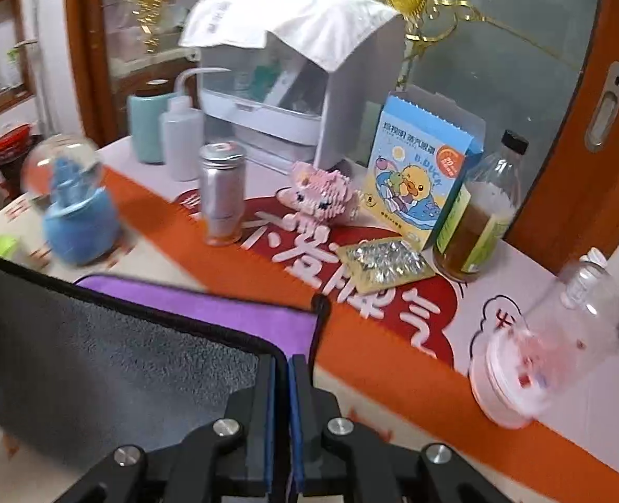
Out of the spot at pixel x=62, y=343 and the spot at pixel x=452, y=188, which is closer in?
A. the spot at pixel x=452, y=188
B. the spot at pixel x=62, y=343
B.
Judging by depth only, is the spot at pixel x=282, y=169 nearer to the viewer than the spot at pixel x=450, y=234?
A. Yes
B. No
B.
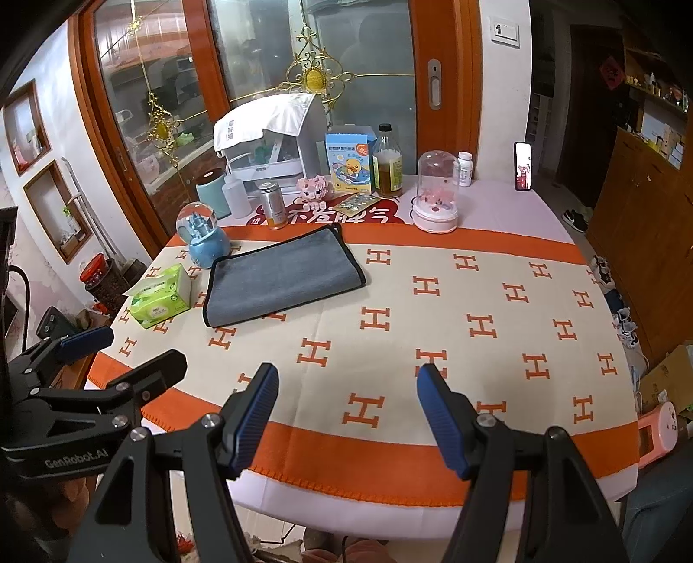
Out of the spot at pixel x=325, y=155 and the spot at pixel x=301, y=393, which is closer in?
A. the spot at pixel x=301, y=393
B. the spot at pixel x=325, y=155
A.
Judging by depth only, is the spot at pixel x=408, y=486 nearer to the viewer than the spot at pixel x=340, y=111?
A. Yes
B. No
A.
